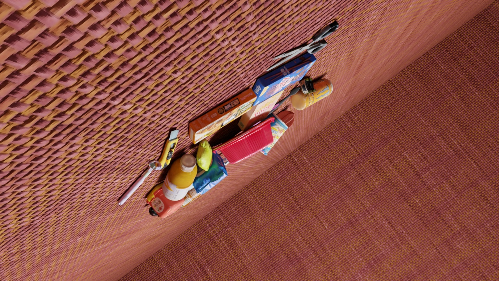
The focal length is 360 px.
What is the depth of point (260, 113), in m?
0.887
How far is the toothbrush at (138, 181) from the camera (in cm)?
81.2
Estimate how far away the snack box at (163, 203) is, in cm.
101.1
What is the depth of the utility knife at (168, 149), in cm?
74.6
